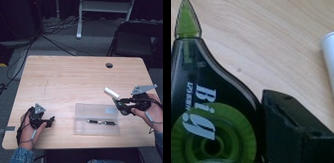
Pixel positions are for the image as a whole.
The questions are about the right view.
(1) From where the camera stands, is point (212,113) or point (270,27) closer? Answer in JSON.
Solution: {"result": "point (212,113)"}
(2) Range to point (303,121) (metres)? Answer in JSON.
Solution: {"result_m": 0.081}
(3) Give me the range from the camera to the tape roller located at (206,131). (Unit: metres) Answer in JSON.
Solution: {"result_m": 0.087}
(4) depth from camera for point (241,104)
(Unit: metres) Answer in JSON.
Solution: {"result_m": 0.091}
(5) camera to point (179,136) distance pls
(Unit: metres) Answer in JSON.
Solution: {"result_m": 0.085}
